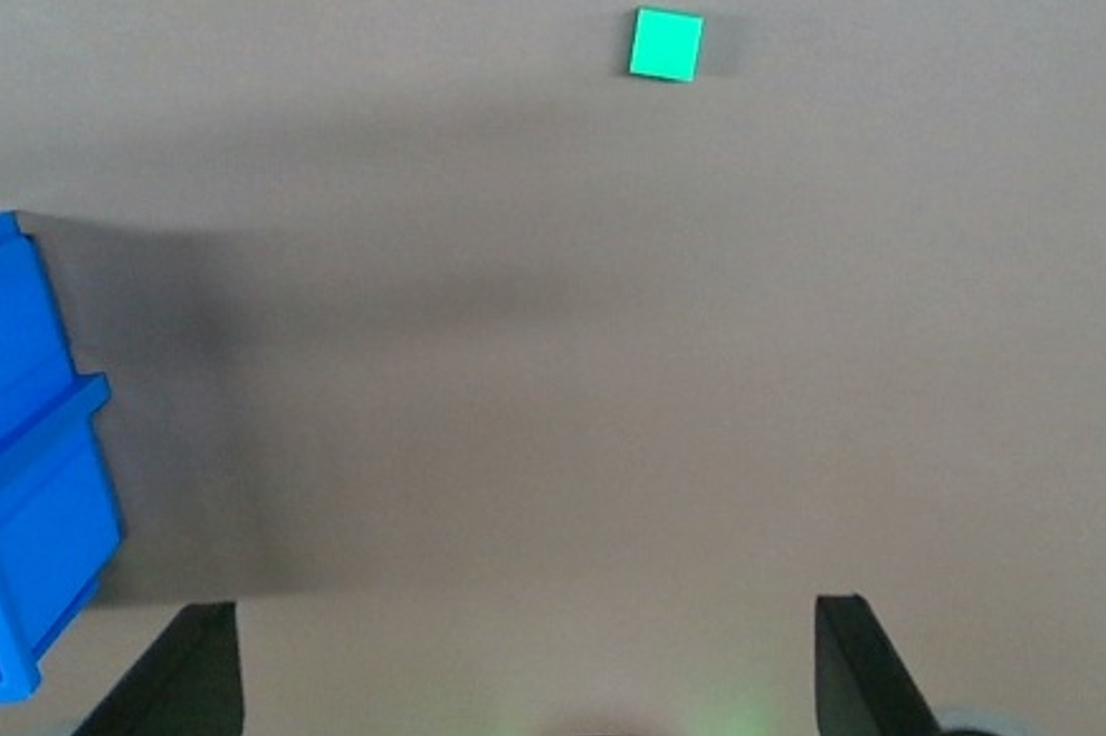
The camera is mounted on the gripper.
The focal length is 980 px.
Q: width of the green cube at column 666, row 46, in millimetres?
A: 40 mm
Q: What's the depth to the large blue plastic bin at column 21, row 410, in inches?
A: 22.9 in
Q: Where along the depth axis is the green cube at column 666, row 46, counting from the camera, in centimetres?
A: 53.8 cm
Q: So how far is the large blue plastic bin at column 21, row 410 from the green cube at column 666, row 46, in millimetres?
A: 437 mm
